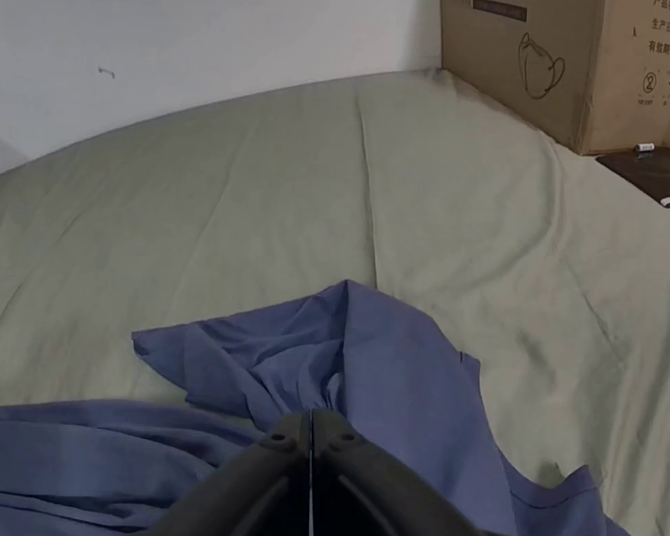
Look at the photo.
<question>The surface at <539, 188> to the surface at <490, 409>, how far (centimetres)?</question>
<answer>34.7 cm</answer>
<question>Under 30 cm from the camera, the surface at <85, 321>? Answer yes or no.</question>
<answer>No</answer>
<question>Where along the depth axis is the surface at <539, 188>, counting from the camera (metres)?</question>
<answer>0.486 m</answer>
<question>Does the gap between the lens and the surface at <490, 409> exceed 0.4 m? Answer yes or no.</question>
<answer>No</answer>
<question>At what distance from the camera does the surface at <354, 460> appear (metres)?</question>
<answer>0.082 m</answer>
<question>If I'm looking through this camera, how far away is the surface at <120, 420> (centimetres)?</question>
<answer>27.2 cm</answer>
